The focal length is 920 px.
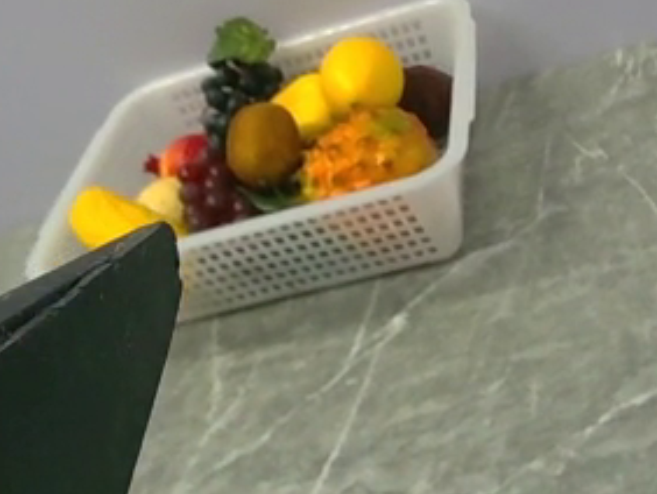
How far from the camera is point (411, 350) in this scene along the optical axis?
2.090ft

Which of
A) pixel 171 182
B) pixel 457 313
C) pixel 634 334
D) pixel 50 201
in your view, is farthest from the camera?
pixel 50 201

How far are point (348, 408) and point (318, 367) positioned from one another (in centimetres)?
5.2

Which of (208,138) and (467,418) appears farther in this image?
(208,138)

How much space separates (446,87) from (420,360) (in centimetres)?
25.0

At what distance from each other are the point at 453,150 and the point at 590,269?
12.6 centimetres

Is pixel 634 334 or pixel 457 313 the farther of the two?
pixel 457 313

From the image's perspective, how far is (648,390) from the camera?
1.734 feet

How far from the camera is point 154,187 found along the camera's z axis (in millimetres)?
786

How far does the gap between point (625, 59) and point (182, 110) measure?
0.410m

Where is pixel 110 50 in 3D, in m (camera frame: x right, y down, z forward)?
(-0.197, -0.181, 0.858)

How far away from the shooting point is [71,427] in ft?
0.395

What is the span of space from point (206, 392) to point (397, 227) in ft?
0.611

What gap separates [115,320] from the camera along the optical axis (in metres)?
0.132

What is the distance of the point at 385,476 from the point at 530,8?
42.6 cm

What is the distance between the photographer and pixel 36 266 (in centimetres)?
72.1

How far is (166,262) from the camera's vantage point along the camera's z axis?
0.155 meters

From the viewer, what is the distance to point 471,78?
0.657 m

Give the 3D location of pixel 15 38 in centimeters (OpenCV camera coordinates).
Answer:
(-28.2, -19.1, 86.3)

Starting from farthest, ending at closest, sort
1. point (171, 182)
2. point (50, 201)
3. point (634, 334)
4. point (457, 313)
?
point (50, 201) > point (171, 182) > point (457, 313) > point (634, 334)

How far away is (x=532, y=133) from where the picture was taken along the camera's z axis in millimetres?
751

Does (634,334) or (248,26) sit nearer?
(634,334)

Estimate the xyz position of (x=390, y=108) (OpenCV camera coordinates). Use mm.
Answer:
(46, -104, 683)
